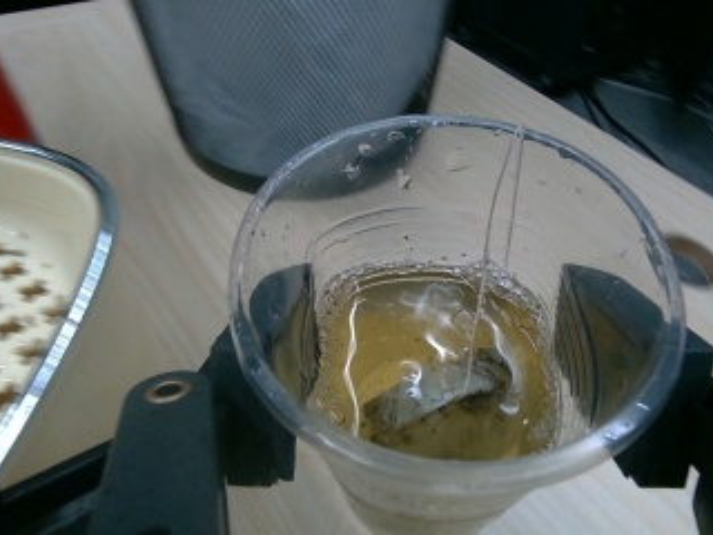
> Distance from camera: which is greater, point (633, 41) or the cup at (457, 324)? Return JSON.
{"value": "point (633, 41)"}
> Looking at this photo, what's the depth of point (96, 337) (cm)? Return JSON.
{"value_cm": 25.2}
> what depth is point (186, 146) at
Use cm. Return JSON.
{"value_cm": 35.1}
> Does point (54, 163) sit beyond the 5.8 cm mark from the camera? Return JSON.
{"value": true}
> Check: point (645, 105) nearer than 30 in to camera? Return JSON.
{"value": false}
